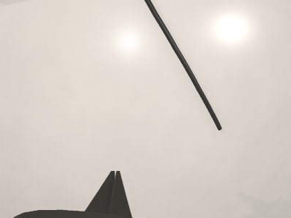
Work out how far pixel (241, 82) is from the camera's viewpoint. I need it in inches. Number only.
6.9
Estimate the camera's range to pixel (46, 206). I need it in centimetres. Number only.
20.4
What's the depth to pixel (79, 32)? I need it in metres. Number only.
0.143
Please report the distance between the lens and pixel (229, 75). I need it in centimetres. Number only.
17.2
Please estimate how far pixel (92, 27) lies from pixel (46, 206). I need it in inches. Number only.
10.0
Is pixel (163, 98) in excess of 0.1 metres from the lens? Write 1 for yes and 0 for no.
1
